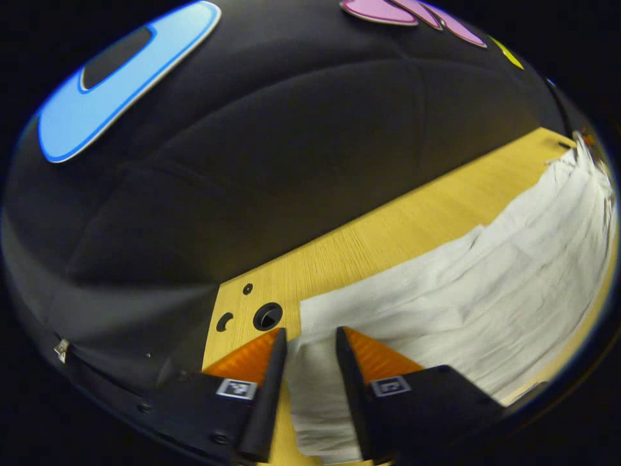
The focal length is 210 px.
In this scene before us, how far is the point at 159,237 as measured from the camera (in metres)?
0.23

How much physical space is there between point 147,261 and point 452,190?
49.9 centimetres

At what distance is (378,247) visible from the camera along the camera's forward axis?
0.868 ft

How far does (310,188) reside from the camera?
0.791 ft

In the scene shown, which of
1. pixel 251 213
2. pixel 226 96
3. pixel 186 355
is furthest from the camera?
pixel 186 355

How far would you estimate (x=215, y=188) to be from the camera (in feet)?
0.67

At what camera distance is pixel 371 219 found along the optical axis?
31.0 cm

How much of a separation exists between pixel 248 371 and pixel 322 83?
0.25m

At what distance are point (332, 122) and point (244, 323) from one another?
0.31 m

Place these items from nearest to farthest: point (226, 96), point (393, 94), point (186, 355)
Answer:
point (226, 96) → point (393, 94) → point (186, 355)

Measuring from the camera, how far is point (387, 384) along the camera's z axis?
58mm

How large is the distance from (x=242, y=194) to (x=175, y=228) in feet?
0.35

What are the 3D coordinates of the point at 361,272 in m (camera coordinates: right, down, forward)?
(0.063, 0.055, 0.248)

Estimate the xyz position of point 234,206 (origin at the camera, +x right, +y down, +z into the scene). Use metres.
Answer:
(-0.090, -0.035, 0.231)

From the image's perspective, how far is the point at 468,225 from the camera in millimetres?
213

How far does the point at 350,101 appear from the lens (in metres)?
0.17

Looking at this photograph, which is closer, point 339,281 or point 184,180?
point 184,180

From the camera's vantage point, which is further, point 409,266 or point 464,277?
point 409,266

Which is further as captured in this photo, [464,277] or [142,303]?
[142,303]

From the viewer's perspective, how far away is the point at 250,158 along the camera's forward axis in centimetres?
19.1

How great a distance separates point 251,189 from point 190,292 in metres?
0.27

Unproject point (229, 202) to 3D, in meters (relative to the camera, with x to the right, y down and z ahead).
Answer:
(-0.094, -0.040, 0.224)

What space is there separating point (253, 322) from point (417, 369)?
0.781 ft
